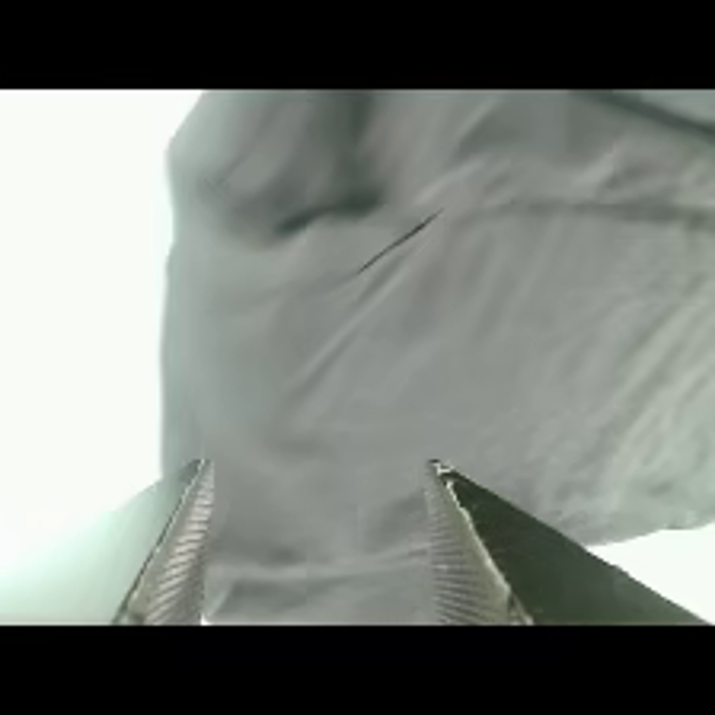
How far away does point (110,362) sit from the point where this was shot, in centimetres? It's 23.4 cm away.
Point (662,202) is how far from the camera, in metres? It's 0.324 m away.
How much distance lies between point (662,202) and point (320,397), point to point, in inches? It's about 6.6 in.
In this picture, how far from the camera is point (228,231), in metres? Point (228,231) sits about 0.227 m away.
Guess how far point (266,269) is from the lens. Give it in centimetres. About 24.3 cm.
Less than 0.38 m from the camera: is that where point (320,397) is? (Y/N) Y.
